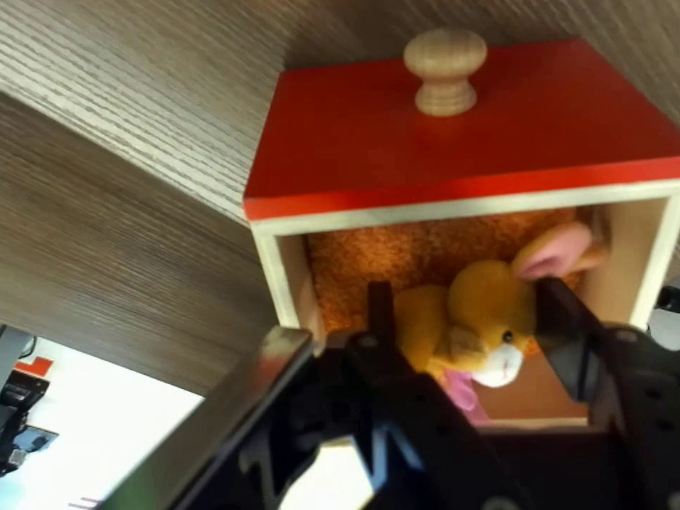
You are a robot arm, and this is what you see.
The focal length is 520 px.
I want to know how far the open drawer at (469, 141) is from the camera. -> 5.6in from the camera.
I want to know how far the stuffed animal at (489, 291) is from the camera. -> 6.3in from the camera.
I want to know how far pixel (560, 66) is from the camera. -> 6.7in from the camera.
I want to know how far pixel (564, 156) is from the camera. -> 5.1in from the camera.
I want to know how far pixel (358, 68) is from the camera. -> 7.7in from the camera.
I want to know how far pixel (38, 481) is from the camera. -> 90.1in from the camera.
